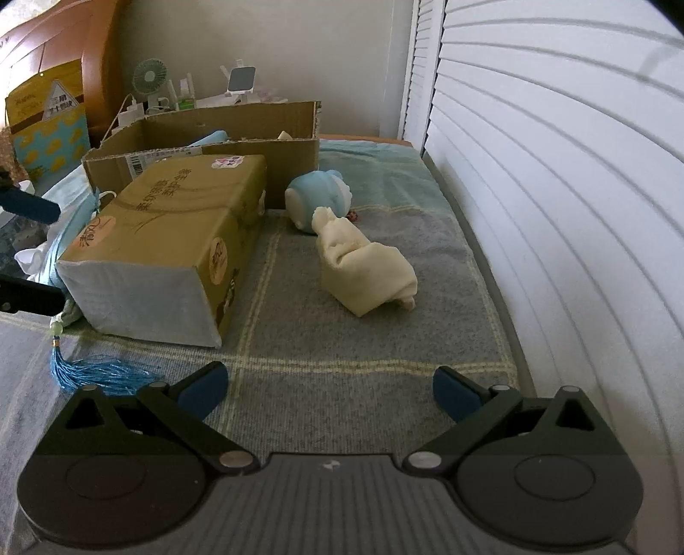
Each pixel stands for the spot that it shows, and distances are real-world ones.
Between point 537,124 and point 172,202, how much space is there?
0.767 feet

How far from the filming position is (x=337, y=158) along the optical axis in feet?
1.165

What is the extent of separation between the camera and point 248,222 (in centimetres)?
20.1

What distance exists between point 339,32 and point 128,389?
969mm

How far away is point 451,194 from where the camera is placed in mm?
338

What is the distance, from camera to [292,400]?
0.142m

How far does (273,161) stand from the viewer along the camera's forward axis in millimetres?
234

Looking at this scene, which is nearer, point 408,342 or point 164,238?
point 164,238

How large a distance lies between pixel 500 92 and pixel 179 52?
98.7 cm

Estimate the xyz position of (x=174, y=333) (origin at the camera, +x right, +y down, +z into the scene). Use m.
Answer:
(-0.089, 0.029, 0.152)

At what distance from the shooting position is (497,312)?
20.4 centimetres

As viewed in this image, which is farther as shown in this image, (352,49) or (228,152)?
(352,49)

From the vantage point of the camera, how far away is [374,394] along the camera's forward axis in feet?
0.481

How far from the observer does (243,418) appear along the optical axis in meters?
0.133

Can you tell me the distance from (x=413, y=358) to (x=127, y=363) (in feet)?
0.523

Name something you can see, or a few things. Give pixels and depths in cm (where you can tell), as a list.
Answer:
- pale blue plush (319, 198): 21.8 cm
- bare grey mat (342, 334): 17.3 cm
- cardboard box (204, 136)

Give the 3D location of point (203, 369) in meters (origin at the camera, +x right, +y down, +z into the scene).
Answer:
(-0.051, 0.034, 0.107)
